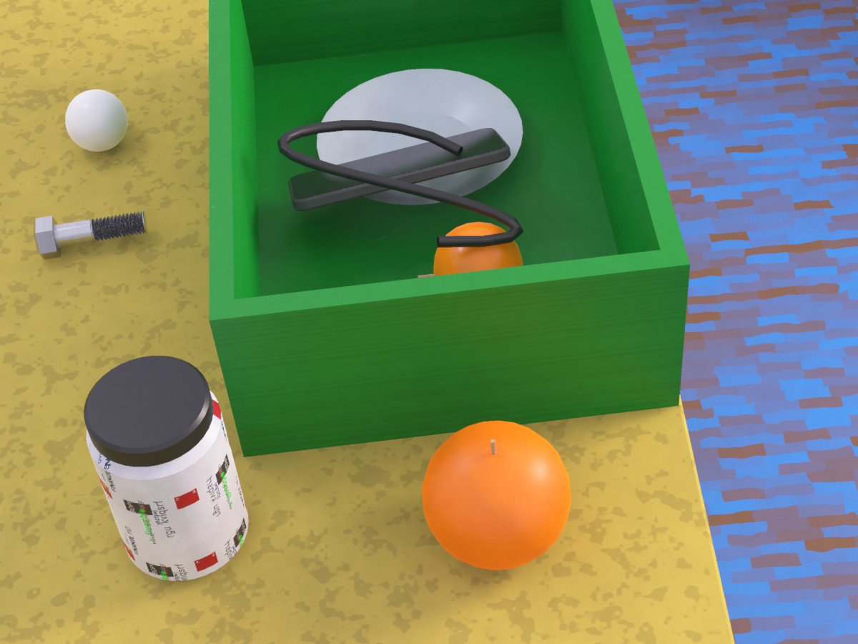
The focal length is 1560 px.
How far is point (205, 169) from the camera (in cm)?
109.8
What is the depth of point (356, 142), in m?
1.091
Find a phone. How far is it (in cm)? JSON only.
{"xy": [399, 169], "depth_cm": 100.4}
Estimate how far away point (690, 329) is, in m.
1.949
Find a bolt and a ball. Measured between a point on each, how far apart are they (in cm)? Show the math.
Bolt: at (84, 232), depth: about 103.7 cm
Ball: at (96, 120), depth: about 108.7 cm
Difference in the image plane: about 8.1 cm
Depth difference = 108.7 - 103.7 = 5.0 cm
Total distance = sqrt(difference in the image plane^2 + depth difference^2) = sqrt(8.1^2 + 5.0^2) = 9.5 cm
